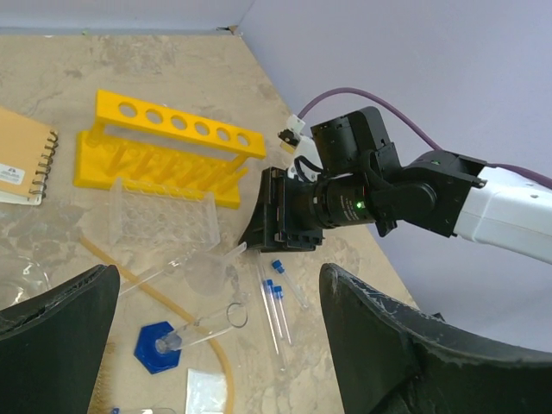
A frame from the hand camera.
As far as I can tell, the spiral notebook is 394 mm from the camera.
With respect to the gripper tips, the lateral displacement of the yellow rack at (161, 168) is 94 mm left.
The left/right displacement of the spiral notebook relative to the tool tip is 244 mm left.
